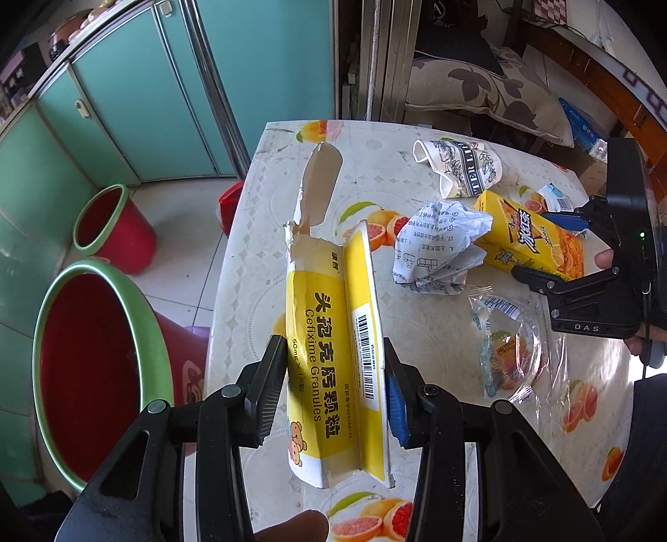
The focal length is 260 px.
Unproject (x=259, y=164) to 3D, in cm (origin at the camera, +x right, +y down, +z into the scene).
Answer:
(-7.8, -12.4, 26.2)

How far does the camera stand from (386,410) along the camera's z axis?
0.087 m

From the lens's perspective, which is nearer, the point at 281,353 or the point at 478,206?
the point at 281,353

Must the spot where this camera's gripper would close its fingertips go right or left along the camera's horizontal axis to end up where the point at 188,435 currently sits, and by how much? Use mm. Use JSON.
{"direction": "left", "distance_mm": 45}

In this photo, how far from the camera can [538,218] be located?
18.5 centimetres

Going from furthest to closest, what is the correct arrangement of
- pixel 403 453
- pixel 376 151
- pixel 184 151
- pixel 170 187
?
pixel 170 187, pixel 184 151, pixel 376 151, pixel 403 453

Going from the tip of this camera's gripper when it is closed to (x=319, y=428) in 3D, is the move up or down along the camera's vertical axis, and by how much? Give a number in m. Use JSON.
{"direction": "down", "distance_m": 0.028}

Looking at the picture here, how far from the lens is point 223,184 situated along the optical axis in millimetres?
832

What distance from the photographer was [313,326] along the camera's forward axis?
109 millimetres

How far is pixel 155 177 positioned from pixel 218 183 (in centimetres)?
31.3

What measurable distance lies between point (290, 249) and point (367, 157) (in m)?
0.197

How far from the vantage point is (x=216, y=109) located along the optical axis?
1.455 ft

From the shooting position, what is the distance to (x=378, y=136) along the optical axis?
278 mm

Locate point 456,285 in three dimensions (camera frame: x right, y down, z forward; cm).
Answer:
(10.4, 0.9, 19.1)

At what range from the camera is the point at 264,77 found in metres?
0.465

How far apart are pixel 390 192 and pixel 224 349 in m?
0.209

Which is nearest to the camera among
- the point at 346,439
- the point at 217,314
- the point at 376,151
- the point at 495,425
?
the point at 495,425

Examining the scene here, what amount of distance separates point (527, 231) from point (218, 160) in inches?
33.80

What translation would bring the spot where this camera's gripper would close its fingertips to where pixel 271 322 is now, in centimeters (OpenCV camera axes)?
(-4.4, 0.2, 6.1)

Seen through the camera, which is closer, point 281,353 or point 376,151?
point 281,353

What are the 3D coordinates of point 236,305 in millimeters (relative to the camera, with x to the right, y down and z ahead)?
(-74, 25, 197)

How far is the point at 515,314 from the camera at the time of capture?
148 millimetres

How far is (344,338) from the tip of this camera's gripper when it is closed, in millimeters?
20

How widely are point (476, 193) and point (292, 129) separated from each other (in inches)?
9.15

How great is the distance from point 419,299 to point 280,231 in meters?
0.133

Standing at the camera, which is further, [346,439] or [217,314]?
[217,314]

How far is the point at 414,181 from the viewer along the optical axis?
9.74 inches
